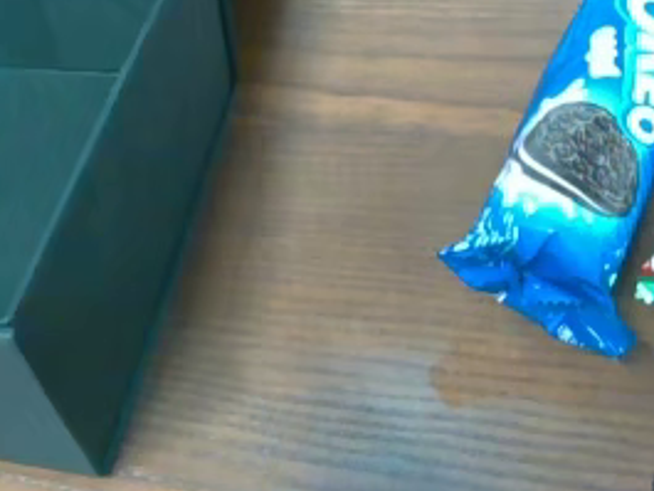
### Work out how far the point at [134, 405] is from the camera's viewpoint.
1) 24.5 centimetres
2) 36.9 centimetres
1

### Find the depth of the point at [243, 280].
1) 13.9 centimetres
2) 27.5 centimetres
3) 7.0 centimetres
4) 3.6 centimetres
2

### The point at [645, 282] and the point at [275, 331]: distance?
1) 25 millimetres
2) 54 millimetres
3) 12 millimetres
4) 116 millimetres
4

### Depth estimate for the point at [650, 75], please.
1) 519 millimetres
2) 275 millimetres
2

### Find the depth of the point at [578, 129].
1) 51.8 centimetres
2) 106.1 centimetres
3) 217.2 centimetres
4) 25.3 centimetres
4

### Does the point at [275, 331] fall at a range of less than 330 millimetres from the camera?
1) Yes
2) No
1

